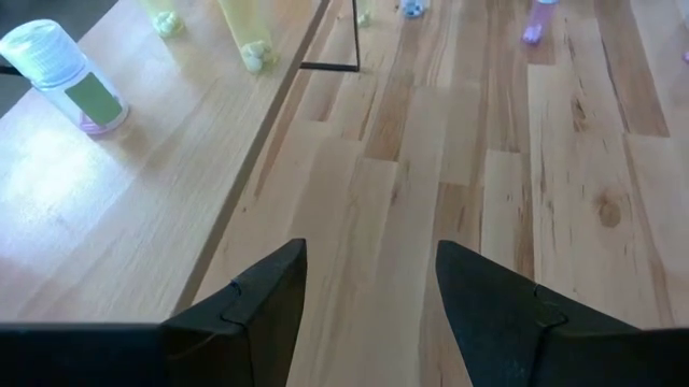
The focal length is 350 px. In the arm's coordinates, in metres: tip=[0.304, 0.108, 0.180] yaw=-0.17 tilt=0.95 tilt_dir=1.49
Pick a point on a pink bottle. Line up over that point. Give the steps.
Pink bottle: pixel (66, 79)
Spot straight below the gripper: (390, 360)
Offset right in the image ≈ -0.168 m
Offset up in the image ≈ 0.115 m
Image right, in the arm's axes = (cos(yaw), sin(yaw)) = (cos(-0.17), sin(-0.17)) = (0.986, -0.169)
Image up, in the arm's axes = (-sin(yaw), cos(yaw)) = (0.169, 0.986)
Move = offset right × image right + offset up × image up = -0.168 × (0.986, -0.169) + 0.115 × (0.169, 0.986) = (-0.146, 0.142) m
Goal = tip + move = (0.304, 0.108) + (-0.146, 0.142) = (0.158, 0.250) m
Distance to move = √((-0.146)² + 0.142²) = 0.204 m
Lined up before the move (within 0.02 m)? 0.204 ≥ 0.02, so no
